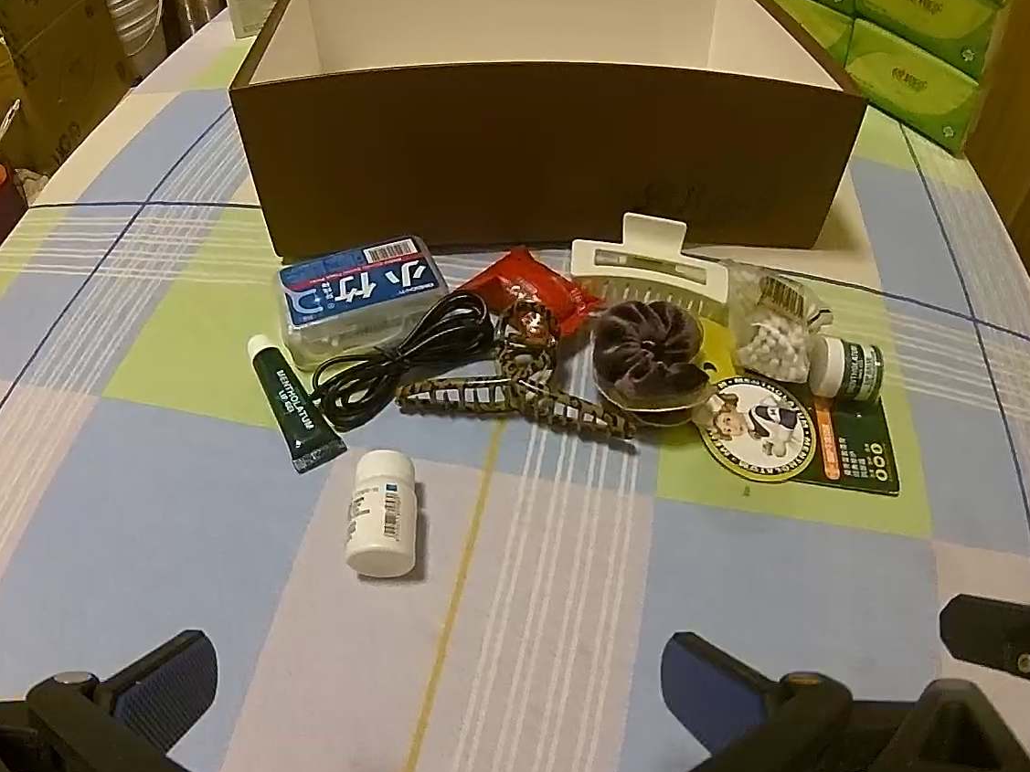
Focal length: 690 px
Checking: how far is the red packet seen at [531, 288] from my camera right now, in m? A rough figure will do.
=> The camera is 0.35m from the red packet seen at [531, 288].
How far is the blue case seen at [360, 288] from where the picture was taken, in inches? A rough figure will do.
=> Estimated at 13in.
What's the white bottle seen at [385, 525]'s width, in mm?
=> 29mm wide.
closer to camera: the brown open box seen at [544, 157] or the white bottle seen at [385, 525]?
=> Looks like the white bottle.
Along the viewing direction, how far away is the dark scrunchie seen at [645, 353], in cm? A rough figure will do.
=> Approximately 30cm.
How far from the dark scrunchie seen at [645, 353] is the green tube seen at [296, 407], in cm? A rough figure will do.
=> Best guess: 17cm.
